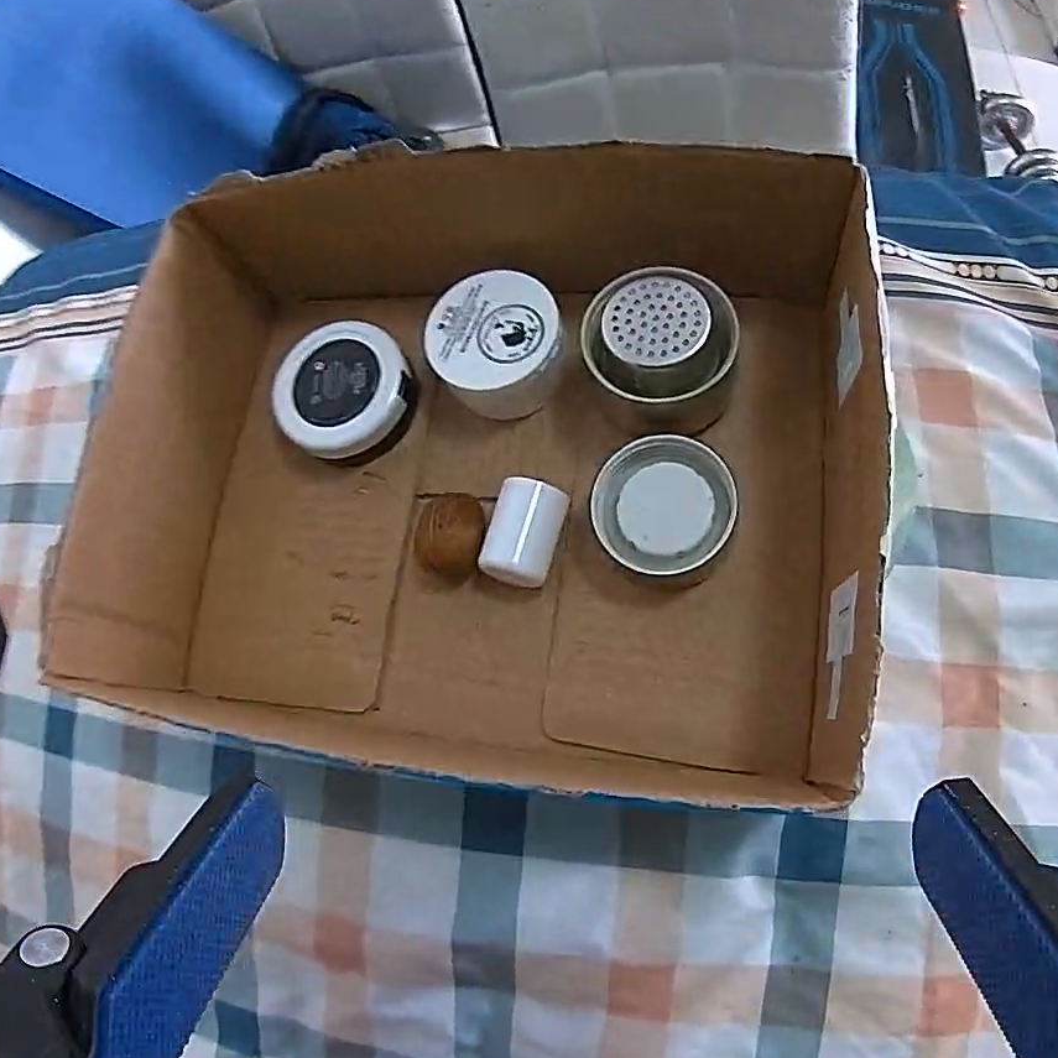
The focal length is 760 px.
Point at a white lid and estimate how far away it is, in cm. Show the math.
Pixel: (665, 507)
Edge pixels: (610, 559), (715, 454)
Apparent size = sqrt((715 - 610)^2 + (559 - 454)^2) = 148 px
True size ≈ 6.4 cm
Distance = focal length * true size / apparent size = 760 * 6.4 / 148 = 32.9 cm
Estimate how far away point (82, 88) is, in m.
0.529
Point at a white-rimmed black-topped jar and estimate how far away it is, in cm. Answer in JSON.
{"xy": [343, 390], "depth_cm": 35.9}
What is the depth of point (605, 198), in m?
0.312
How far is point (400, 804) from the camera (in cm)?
33.7
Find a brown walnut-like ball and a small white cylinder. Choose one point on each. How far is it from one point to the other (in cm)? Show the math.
Brown walnut-like ball: at (444, 532), depth ≈ 34.6 cm
Small white cylinder: at (525, 530), depth ≈ 33.5 cm
Gap in the image plane ≈ 3.8 cm
Depth gap = 34.6 - 33.5 = 1.1 cm
Distance = sqrt(gap in the image plane^2 + depth gap^2) = sqrt(3.8^2 + 1.1^2) = 4.0 cm
